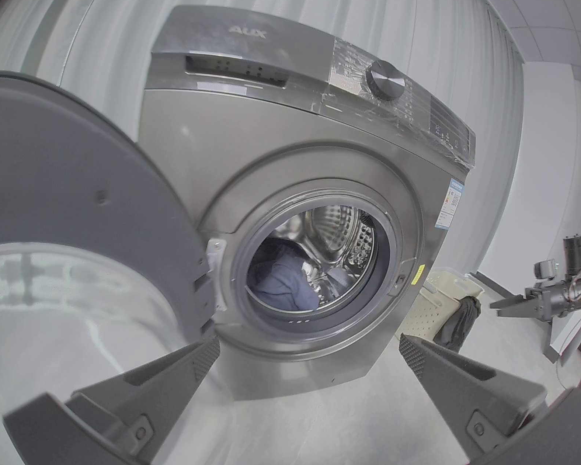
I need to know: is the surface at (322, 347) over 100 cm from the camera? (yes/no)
no

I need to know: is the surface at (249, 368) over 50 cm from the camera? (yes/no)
no

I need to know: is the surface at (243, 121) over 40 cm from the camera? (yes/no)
no

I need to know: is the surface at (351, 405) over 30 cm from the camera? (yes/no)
yes

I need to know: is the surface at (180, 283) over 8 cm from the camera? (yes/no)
yes

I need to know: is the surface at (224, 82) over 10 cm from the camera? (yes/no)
yes

